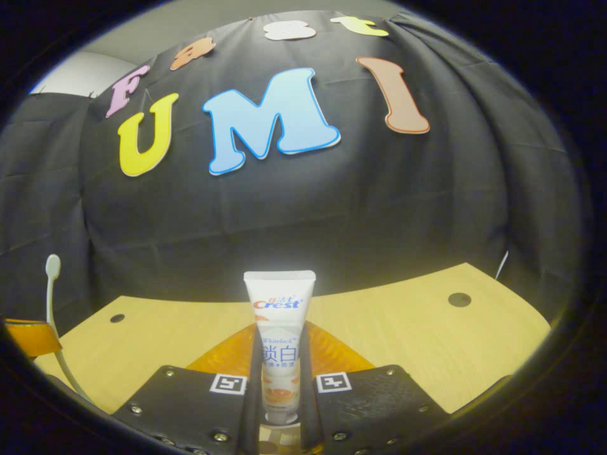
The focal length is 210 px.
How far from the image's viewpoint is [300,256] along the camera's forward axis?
481 millimetres

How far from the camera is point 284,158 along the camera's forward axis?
1.469 feet

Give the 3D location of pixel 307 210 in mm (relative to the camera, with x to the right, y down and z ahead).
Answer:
(10, -43, 464)

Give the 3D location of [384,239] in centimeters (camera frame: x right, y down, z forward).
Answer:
(19.5, 3.2, 46.1)

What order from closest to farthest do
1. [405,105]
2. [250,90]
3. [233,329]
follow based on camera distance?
[233,329] → [405,105] → [250,90]

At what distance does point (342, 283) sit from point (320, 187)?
10.55 inches

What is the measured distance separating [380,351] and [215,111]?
0.710 m

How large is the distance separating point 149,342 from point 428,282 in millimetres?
611

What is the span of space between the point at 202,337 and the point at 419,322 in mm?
393

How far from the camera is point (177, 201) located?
0.489 metres

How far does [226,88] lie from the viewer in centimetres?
43.0

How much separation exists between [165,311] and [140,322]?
0.261 ft

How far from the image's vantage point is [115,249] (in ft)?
1.715

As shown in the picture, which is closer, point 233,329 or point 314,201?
point 233,329

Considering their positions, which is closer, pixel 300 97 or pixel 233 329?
pixel 233 329

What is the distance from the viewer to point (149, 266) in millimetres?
525

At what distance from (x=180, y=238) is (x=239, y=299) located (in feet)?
0.858

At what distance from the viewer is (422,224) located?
1.470 feet

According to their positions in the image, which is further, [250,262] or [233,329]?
[250,262]

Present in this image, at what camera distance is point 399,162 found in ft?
1.393

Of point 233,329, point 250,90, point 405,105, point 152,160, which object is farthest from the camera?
point 152,160

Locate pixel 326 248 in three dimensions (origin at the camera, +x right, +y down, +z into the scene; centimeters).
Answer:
(5.5, 5.4, 47.4)

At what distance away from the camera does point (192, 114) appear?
44.9 cm
